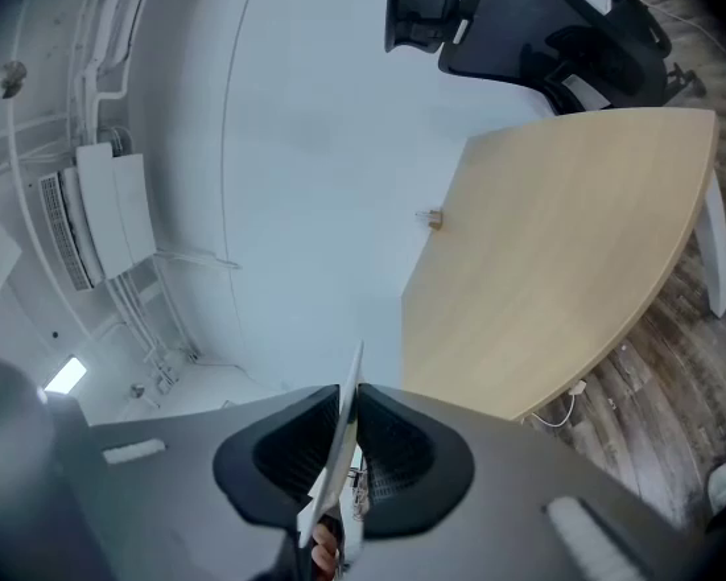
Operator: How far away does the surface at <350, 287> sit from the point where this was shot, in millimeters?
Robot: 1440mm
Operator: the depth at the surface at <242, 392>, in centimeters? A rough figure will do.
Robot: 244cm
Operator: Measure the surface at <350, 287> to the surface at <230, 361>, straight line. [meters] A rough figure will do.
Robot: 2.36m
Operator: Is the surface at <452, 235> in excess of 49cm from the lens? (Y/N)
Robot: Y
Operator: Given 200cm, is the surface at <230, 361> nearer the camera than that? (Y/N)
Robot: N
